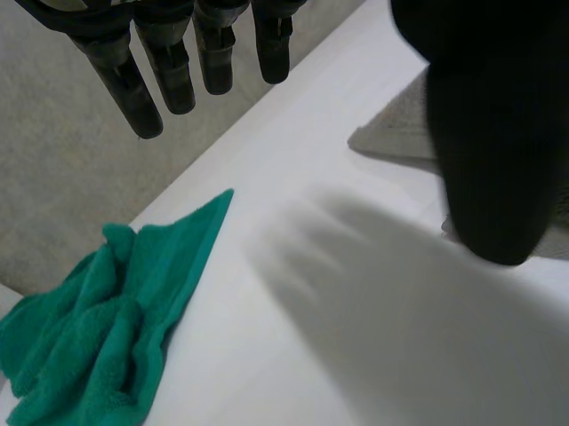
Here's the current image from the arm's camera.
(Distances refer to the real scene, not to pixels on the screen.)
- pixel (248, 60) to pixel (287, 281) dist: 543 millimeters
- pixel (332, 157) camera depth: 320 millimeters
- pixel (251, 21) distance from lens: 636 millimeters
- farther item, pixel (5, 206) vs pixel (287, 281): pixel (5, 206)
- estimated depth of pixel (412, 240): 197 millimeters
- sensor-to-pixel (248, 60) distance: 657 millimeters
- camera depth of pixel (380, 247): 209 millimeters
